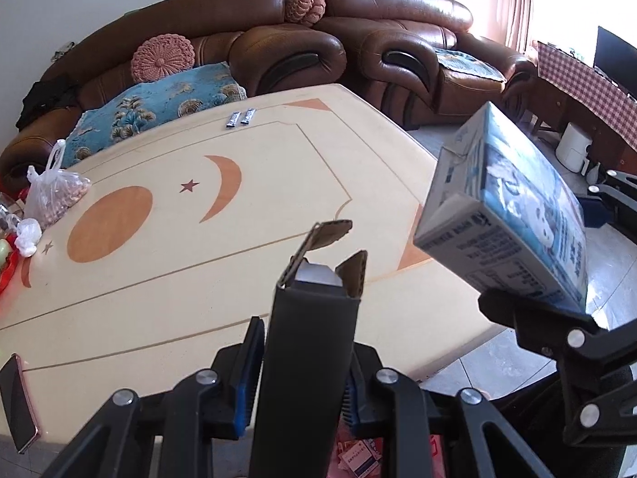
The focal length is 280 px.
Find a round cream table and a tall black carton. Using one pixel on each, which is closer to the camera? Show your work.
Round cream table: at (207, 255), depth ~ 36.9 cm
Tall black carton: at (305, 374), depth ~ 7.6 cm
Comparison: 7.6 < 36.9
Closer: tall black carton
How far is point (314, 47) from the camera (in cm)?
93.2
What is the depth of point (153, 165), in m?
0.54
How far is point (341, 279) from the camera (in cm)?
8.9
